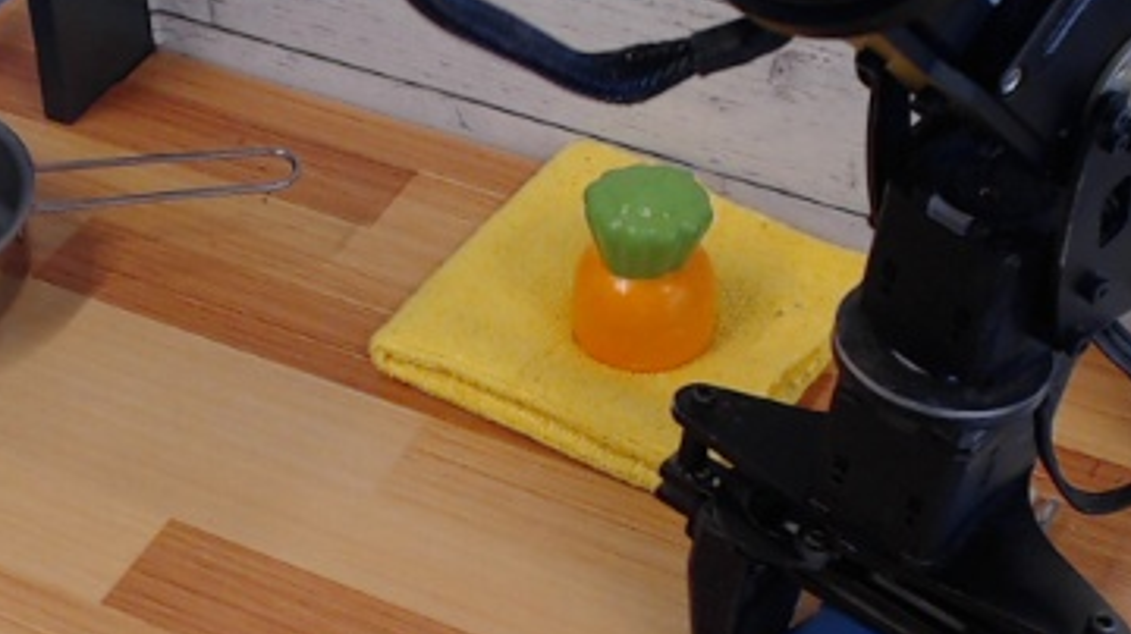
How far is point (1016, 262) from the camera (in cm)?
31.5
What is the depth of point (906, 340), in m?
0.34
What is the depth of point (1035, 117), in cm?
28.3
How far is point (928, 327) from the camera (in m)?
0.34
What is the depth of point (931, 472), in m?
0.35
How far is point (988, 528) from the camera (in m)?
0.38
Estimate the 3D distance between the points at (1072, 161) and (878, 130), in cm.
3.7
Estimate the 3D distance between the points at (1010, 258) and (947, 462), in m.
0.05
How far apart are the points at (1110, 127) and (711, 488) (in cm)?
13.9
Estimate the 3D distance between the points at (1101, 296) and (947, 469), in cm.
4.3
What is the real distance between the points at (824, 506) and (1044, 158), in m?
0.10
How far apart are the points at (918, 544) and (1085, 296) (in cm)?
6.4
